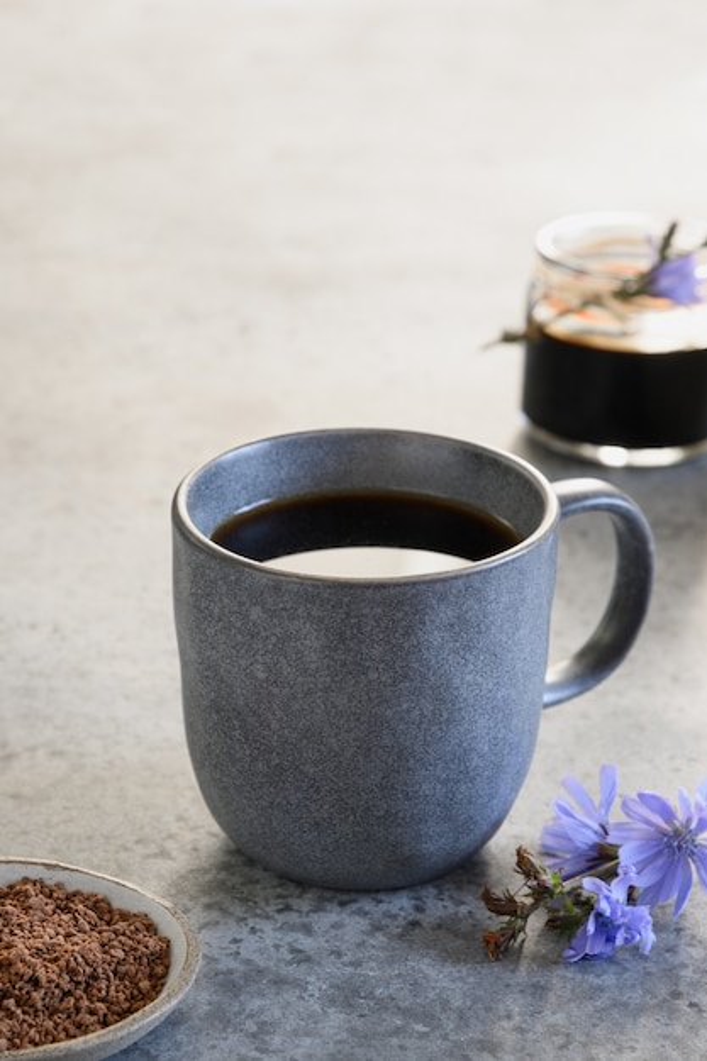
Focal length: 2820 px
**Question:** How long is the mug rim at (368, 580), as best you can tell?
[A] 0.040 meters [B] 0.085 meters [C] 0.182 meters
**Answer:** B

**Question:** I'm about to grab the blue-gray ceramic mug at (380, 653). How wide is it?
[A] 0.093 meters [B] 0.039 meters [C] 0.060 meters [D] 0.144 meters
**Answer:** A

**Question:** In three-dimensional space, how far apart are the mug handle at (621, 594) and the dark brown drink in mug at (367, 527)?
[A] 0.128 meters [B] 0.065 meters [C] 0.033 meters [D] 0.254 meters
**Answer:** B

